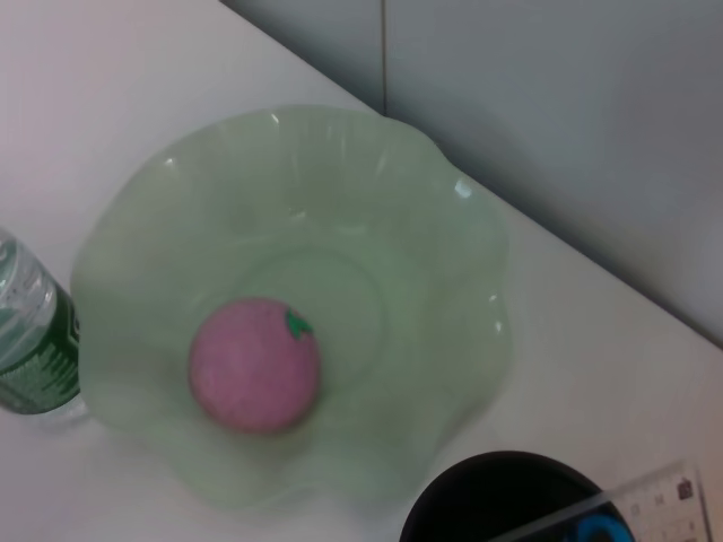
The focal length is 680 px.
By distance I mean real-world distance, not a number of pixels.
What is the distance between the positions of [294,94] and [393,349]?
0.196 metres

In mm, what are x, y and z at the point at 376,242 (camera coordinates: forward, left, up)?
(398, -5, 18)

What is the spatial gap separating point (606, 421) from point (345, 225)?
0.586 ft

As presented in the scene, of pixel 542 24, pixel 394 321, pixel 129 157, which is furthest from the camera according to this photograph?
pixel 129 157

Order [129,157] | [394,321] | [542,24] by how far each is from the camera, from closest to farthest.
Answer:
[542,24]
[394,321]
[129,157]

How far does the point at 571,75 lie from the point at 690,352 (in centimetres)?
16.2

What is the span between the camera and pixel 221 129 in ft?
1.241

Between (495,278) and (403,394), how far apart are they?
0.253 ft

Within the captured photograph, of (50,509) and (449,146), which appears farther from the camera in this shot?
(449,146)

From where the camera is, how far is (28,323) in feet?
0.935

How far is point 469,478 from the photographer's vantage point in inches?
9.82

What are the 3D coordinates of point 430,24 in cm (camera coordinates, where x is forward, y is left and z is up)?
(37.7, -3.4, 13.6)

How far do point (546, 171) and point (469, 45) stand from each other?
0.082 m

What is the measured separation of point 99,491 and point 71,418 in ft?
0.135

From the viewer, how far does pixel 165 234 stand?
0.375 m

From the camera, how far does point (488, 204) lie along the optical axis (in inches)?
13.87

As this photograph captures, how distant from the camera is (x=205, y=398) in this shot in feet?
1.047

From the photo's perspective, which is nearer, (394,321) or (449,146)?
(394,321)

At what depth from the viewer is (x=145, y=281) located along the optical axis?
0.365 metres

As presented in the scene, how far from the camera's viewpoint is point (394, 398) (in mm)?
358

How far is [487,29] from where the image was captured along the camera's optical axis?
34.5cm

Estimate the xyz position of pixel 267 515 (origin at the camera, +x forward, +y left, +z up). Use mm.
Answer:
(336, 50, -118)

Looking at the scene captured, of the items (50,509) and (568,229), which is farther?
(568,229)
